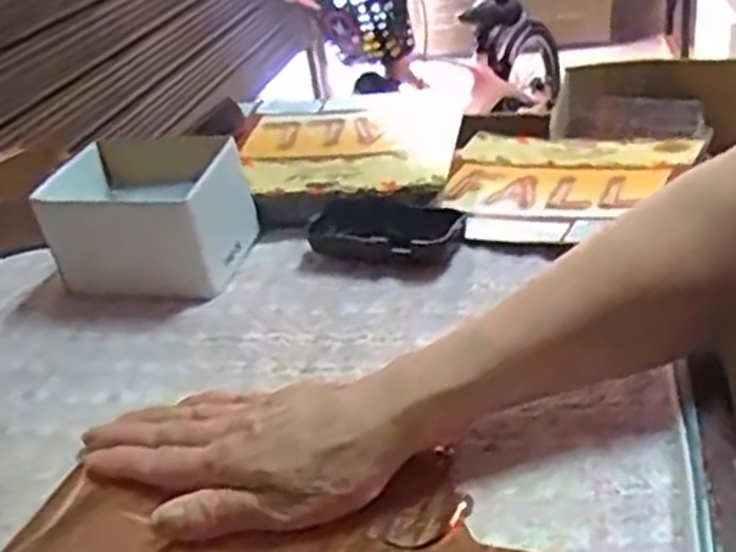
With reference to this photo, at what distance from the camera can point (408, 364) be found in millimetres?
403

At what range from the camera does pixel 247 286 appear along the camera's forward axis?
0.587 metres

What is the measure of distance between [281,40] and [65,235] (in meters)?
1.679

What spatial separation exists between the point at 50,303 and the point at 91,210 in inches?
3.50

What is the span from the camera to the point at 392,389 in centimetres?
39.2

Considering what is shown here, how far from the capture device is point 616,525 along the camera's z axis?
361 mm

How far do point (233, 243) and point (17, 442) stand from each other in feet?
0.646

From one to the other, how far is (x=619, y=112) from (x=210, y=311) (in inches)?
40.12

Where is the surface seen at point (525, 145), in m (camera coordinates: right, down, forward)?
(0.132, -0.108, 0.684)

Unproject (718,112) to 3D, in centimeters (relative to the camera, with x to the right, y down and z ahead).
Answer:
(57.9, -27.0, 134.0)

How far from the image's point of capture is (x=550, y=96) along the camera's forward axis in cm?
217.7

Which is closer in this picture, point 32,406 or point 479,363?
point 479,363

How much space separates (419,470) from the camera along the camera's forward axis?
0.420 m

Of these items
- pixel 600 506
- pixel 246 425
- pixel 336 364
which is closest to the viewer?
pixel 600 506

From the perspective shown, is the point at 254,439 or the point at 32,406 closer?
the point at 254,439

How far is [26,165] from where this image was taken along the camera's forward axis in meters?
0.807

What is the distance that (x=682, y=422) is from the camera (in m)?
0.392

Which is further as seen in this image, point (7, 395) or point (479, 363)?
point (7, 395)

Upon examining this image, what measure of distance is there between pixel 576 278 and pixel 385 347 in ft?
0.468

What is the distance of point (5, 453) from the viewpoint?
47.5cm

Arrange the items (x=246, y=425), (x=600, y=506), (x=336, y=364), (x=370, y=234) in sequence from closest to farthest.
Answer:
(x=600, y=506) < (x=246, y=425) < (x=336, y=364) < (x=370, y=234)

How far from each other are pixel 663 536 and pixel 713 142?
1.116m

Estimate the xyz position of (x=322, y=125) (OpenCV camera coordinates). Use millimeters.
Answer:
(-37, -127, 709)
